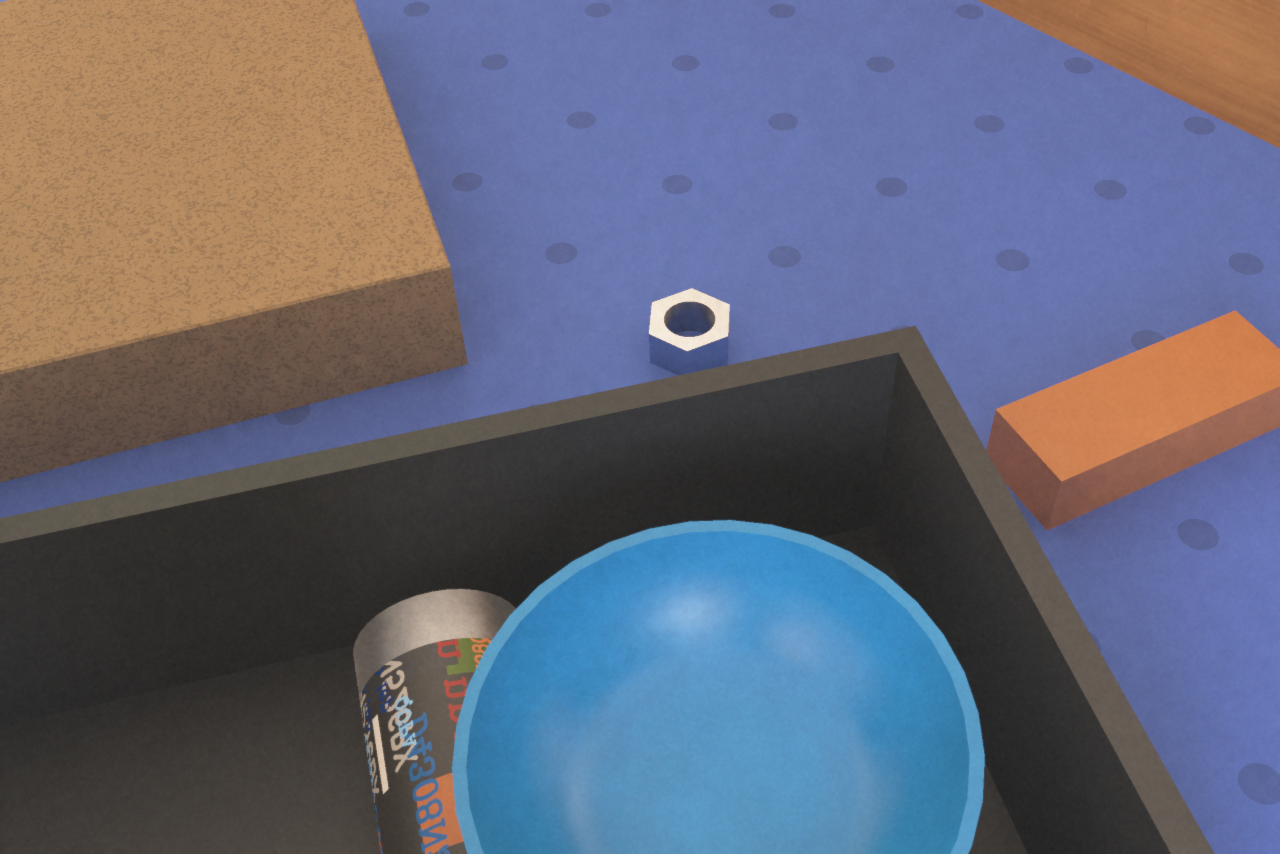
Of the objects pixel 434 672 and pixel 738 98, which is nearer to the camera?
pixel 434 672

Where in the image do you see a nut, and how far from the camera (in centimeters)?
(689, 318), 46.9 centimeters

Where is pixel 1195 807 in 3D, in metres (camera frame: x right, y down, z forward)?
(0.140, 0.096, 0.353)

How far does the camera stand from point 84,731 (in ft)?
1.231

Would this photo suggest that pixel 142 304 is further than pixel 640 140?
No

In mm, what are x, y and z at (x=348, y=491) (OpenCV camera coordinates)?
(-72, 16, 344)

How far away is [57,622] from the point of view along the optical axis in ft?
1.156

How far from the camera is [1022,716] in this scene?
0.327m

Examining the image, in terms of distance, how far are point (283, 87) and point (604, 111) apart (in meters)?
0.128

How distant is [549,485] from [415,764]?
3.17 inches

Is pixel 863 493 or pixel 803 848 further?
pixel 863 493

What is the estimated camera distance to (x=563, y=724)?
324 mm

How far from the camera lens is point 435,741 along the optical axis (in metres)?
0.320

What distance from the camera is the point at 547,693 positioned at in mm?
323

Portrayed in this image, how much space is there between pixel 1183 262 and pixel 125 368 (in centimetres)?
35.3

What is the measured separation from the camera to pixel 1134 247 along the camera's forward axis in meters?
0.494

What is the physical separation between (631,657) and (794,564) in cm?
4.5

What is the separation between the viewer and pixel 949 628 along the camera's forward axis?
1.197ft
